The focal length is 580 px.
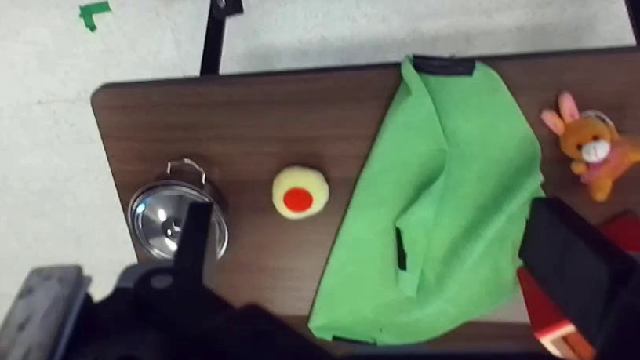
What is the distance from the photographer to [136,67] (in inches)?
48.62

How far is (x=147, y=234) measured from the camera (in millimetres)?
570

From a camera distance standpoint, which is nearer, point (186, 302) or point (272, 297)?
point (186, 302)

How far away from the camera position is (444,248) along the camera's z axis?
0.560 metres

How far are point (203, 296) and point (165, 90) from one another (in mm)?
438

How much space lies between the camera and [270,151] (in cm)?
53.7

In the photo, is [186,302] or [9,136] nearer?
[186,302]

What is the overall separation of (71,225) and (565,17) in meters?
1.252

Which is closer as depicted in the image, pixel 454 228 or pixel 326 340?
pixel 454 228

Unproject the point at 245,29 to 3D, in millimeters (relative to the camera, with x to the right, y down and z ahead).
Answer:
(-149, -301, 1132)

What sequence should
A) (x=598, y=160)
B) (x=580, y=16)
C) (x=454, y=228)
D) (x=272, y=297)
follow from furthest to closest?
(x=580, y=16) → (x=272, y=297) → (x=454, y=228) → (x=598, y=160)

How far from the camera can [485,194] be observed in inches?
20.75

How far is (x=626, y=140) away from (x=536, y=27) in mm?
668

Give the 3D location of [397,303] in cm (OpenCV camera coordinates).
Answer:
(7.9, 12.8, 60.6)

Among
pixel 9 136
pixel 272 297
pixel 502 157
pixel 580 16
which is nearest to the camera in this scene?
pixel 502 157

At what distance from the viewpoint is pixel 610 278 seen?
131 mm

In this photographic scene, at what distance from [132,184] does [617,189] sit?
1.476ft

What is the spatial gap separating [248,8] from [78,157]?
59.6 cm

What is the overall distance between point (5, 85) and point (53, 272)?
139.5 cm

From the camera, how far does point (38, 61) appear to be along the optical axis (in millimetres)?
1258

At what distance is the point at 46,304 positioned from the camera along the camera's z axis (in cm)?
10.0

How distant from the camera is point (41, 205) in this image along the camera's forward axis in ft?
4.816

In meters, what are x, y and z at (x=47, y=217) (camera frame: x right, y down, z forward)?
(-0.725, 0.101, 1.488)
